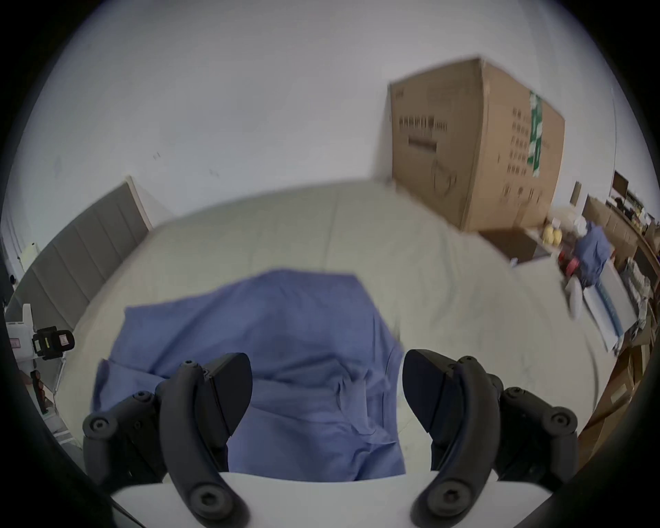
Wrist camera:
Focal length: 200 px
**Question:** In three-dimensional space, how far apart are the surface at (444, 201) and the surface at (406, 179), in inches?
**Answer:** It comes to 11.9 inches.

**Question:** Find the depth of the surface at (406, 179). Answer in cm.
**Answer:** Approximately 77.5 centimetres.

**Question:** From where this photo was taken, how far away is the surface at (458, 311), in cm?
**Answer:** Depth: 28.8 centimetres.

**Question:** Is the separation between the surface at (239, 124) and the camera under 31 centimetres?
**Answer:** no

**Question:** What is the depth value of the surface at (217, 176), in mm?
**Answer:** Maybe 823 millimetres.

